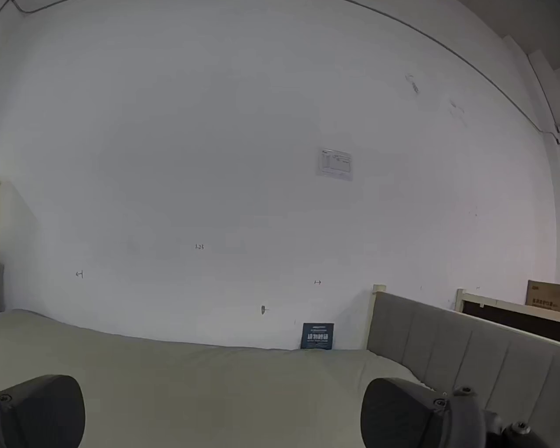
Query: Is pixel x=178, y=304 less than 0.8 m out from the lens? Answer yes or no.
Result: no
Query: Pixel x=187, y=90 closer than pixel x=87, y=326? Answer yes or no.
Result: no
Query: So how far away from us is pixel x=198, y=206 in this picture?
Result: ~1.156 m
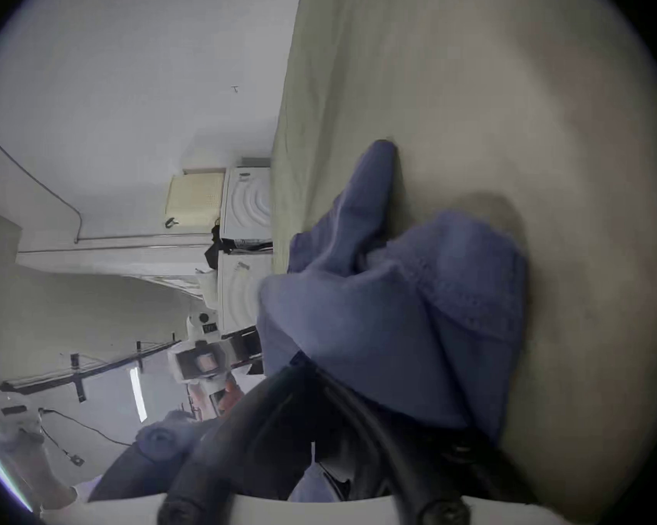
Query: Is pixel x=223, y=307 less than 0.5 m out from the lens? Answer yes or no.
Result: no
Query: Pixel x=188, y=136 closer than pixel x=137, y=304? Answer yes or no.
Result: yes
Query: So how far away from us is pixel x=171, y=291 in this picture?
Result: ~5.993 m
